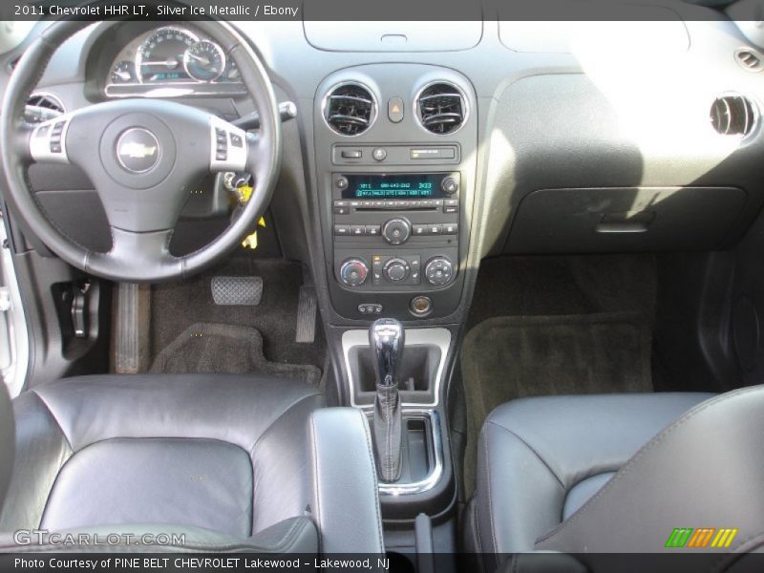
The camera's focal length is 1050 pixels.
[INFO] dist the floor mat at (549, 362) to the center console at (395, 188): 0.6 m.
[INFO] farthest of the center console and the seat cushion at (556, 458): The center console.
